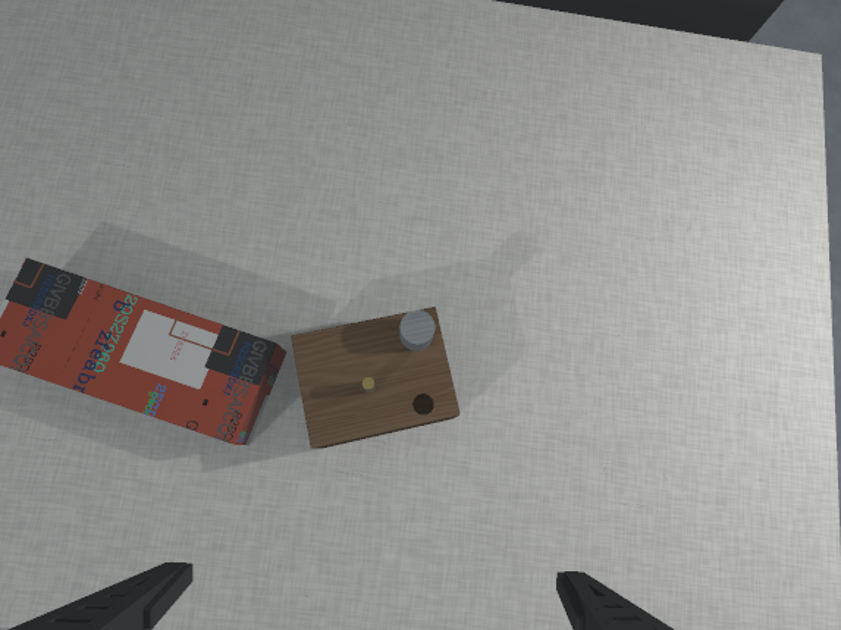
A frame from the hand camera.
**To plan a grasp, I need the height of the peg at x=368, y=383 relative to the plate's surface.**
0.023 m

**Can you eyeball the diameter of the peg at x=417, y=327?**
0.024 m

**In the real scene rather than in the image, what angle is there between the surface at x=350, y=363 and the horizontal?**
0°

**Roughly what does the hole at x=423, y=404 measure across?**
0.015 m

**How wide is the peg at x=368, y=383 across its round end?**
0.008 m

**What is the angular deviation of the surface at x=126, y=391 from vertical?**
90°

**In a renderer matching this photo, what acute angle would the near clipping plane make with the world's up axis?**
76°

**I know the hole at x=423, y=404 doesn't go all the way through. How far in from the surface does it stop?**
0.025 m

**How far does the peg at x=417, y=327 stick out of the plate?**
0.027 m

